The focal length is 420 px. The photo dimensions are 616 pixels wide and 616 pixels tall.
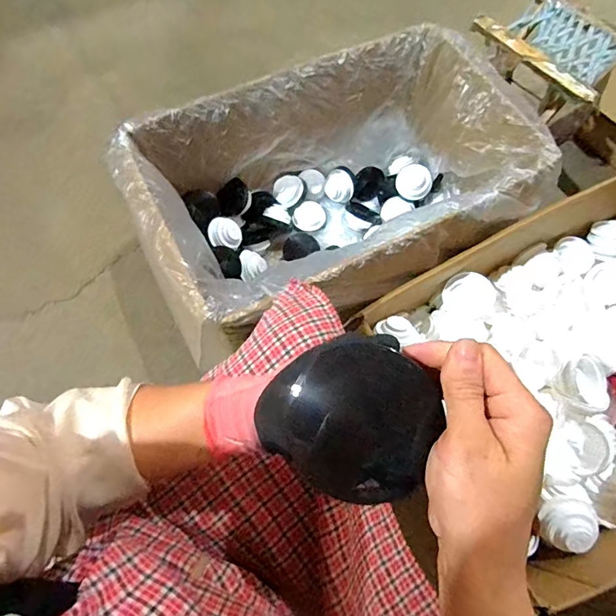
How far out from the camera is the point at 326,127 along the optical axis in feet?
2.881

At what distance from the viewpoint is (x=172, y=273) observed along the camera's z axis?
620 mm

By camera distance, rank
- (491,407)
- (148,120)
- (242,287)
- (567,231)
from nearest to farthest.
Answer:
(491,407)
(242,287)
(148,120)
(567,231)

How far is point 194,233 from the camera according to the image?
2.387 feet

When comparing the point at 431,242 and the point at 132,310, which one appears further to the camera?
the point at 132,310

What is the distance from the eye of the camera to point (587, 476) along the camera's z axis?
649 mm

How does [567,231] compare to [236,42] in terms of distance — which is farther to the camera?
[236,42]

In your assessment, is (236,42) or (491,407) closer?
(491,407)

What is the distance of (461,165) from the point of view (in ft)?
2.841

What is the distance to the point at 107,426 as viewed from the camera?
1.061 ft

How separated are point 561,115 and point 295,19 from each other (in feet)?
2.941

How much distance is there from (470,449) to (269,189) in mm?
906

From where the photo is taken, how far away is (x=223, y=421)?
31.1cm

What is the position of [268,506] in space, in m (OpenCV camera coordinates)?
(-0.040, 0.201, 0.422)

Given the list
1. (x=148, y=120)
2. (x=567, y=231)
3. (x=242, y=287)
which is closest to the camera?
(x=242, y=287)

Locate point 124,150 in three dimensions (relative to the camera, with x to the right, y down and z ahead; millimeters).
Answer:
(-323, -277, 731)

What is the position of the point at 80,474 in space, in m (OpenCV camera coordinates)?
(-0.171, 0.125, 0.312)

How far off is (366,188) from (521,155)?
38.8 cm

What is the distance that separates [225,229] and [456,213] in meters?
0.483

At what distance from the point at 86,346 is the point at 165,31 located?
102.9 cm

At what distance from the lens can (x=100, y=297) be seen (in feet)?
3.238

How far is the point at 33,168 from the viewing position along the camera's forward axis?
1.141 metres

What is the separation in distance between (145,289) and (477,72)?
84.2 centimetres
